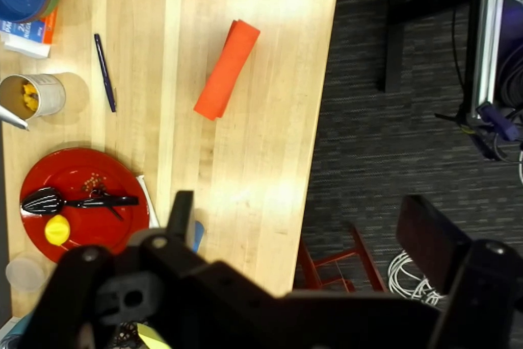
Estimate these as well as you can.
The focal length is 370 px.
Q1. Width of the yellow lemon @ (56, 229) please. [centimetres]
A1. Around 5.3 cm.

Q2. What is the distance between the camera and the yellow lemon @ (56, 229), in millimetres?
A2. Around 718 mm.

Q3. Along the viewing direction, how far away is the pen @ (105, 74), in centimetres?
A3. Around 67.9 cm.

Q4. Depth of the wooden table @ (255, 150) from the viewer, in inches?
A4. Around 27.5 in.

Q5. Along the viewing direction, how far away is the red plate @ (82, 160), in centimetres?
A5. Around 71.1 cm.

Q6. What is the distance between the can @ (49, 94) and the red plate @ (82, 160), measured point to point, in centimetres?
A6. Around 13.4 cm.

